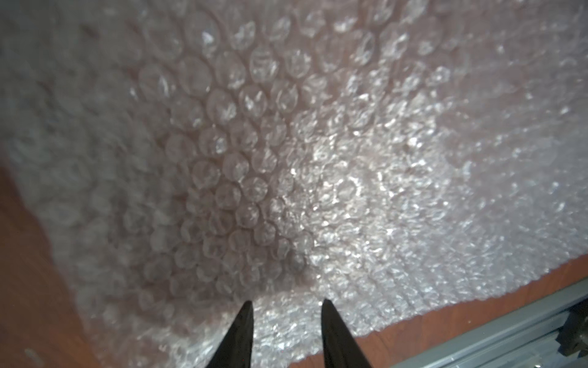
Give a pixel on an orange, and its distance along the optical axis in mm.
I don't see an orange.

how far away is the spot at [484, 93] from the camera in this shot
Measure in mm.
The spot at [484, 93] lies at roughly 86 millimeters from the camera.

